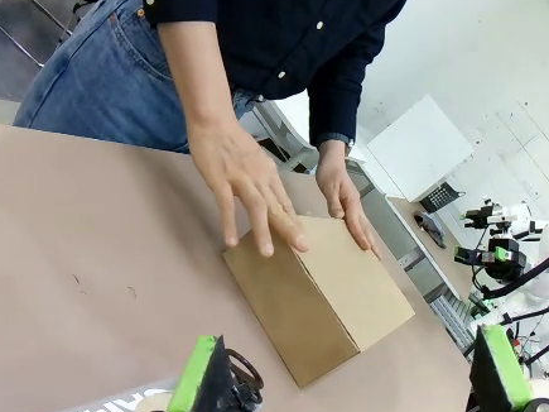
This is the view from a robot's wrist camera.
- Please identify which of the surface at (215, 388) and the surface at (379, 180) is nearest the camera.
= surface at (215, 388)
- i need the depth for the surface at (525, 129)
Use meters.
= 2.96
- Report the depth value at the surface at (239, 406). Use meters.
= 0.27
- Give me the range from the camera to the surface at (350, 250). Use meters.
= 0.60
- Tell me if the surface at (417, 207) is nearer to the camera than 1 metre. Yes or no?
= no
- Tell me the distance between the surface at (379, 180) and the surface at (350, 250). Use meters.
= 1.58
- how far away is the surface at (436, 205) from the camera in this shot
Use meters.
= 2.57
